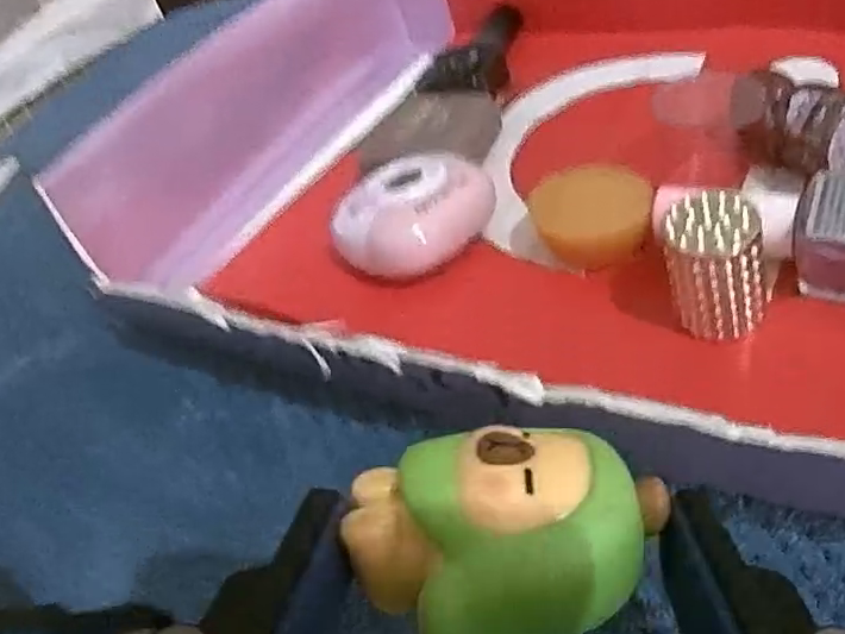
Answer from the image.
Treating the picture as a map oriented with north at the top, which is further south: the green bear toy or the studded cylinder near (714, 269)? Format: JSON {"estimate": "the green bear toy"}
Which direction, right or left as seen in the image, should the studded cylinder near (714, 269) be nudged to get it closer to the green bear toy? Format: JSON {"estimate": "left"}
If this photo were flipped left-to-right, would the green bear toy appear to the left or right of the studded cylinder near (714, 269)? Format: JSON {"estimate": "right"}
First claim: the studded cylinder near (714, 269) is closer to the camera than the green bear toy. Second claim: the green bear toy is closer to the camera than the studded cylinder near (714, 269). Which should be accepted, the first claim or the second claim? Format: JSON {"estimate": "the second claim"}
Using a camera frame where z increases straight out from the lens, is the z value of the green bear toy smaller than that of the orange cup? Format: JSON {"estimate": "yes"}
Sweeping upward from the bottom border of the picture, would the studded cylinder near (714, 269) be reached after the green bear toy? Format: JSON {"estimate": "yes"}
